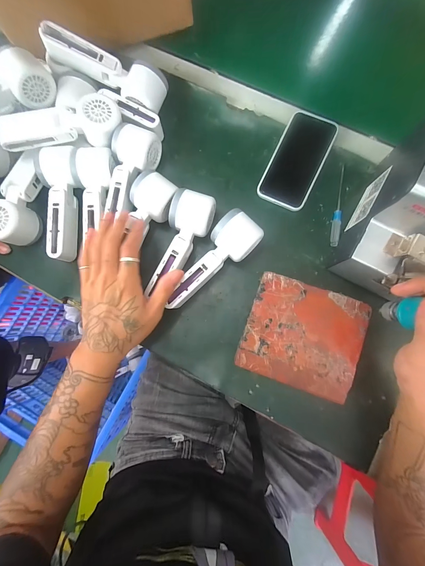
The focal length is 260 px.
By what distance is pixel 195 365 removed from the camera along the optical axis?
1.211 ft

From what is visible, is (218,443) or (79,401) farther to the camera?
(218,443)

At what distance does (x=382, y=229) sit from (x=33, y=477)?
1.590ft

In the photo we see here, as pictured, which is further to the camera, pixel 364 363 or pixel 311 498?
pixel 311 498

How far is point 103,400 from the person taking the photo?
32.2 cm

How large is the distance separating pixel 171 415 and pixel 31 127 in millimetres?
518

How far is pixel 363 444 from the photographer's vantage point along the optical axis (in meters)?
0.35

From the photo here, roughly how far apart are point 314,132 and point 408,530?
51.0 cm

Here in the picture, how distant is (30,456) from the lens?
296 mm

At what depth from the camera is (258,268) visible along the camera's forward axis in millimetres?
382

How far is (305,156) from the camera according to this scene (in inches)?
15.08

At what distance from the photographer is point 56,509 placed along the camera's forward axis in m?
0.30

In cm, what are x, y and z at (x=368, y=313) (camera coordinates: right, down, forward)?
(19.9, 3.9, 32.9)

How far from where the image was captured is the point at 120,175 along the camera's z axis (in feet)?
1.20

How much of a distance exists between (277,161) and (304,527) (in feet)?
4.39

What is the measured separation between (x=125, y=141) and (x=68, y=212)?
0.13 meters

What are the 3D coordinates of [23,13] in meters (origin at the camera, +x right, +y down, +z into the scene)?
(-0.257, -0.366, 0.348)

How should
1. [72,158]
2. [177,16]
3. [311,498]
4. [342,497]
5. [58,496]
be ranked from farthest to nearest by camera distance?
[342,497]
[311,498]
[177,16]
[72,158]
[58,496]

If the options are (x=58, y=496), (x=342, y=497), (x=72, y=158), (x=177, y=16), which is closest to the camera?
(x=58, y=496)

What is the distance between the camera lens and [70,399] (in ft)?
0.98

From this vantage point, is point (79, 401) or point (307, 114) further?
point (307, 114)

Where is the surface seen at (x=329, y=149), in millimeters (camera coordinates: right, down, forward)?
(176, -201, 386)

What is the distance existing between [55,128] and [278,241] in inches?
13.99
